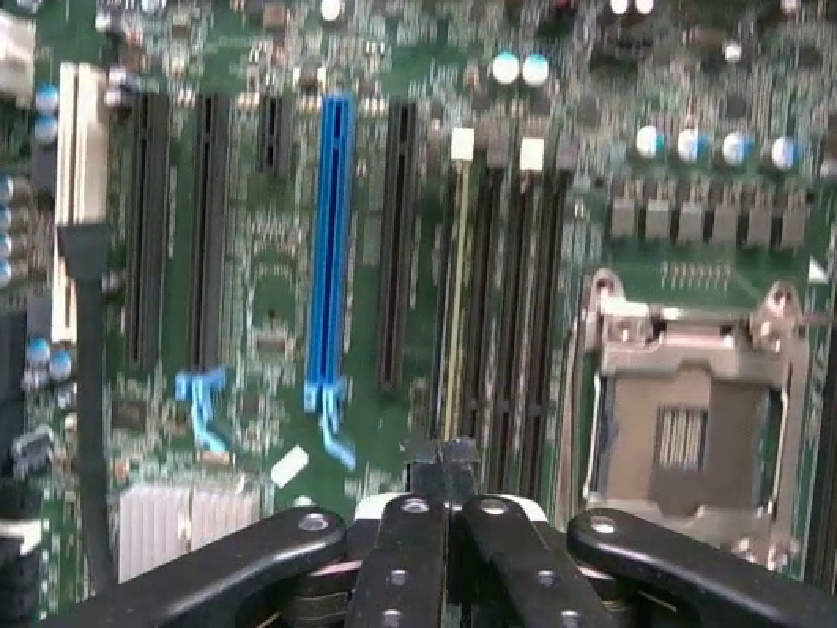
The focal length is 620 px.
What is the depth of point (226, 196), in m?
0.20
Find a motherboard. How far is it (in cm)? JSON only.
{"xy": [407, 213], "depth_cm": 19.8}
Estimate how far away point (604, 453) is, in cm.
20.0
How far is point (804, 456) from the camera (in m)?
0.20
